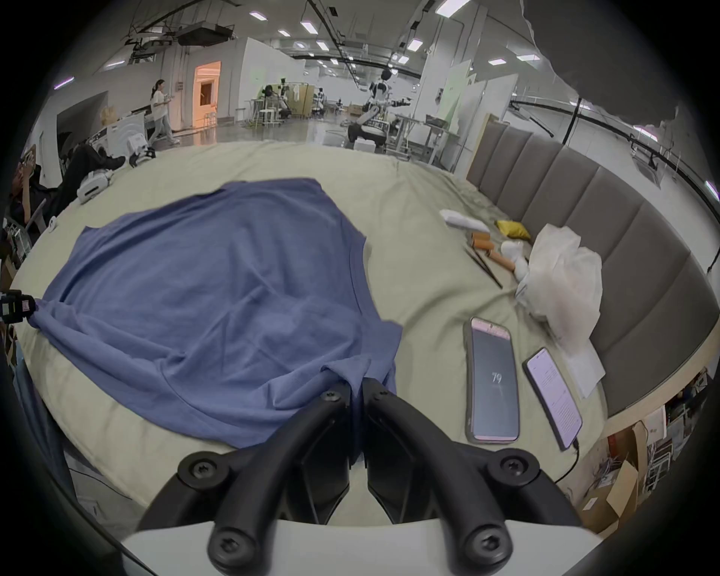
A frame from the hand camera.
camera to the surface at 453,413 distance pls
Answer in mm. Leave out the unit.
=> 182
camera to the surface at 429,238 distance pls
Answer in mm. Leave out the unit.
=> 394
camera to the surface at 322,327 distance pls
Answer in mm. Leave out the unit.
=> 210
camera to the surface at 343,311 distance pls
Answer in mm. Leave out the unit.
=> 232
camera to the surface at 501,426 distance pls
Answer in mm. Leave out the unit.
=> 171
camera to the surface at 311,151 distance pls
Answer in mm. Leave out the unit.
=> 708
